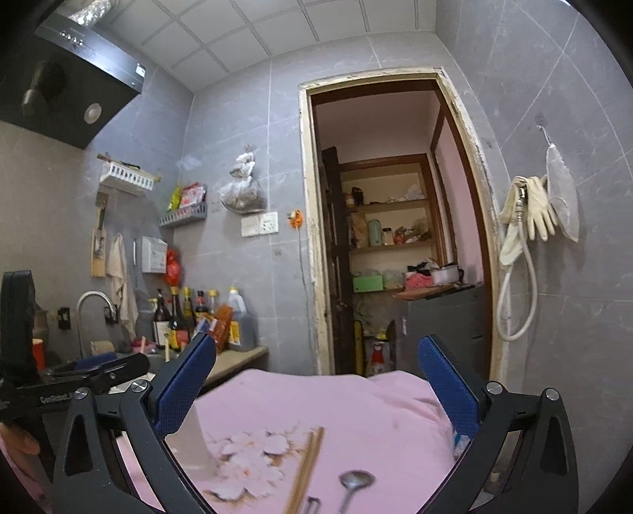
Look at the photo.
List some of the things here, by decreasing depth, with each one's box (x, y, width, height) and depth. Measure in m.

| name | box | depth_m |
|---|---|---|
| green plastic box | [353, 275, 31, 18] | 2.014 |
| red plastic bag | [405, 273, 29, 17] | 1.794 |
| red plastic bag | [163, 248, 18, 39] | 1.022 |
| gray plastic basket | [159, 202, 48, 26] | 0.984 |
| large plastic jug | [227, 287, 29, 64] | 0.881 |
| beige hanging towel | [106, 233, 32, 106] | 0.756 |
| white plastic basket | [100, 162, 54, 34] | 0.666 |
| white rubber glove | [498, 178, 24, 88] | 0.608 |

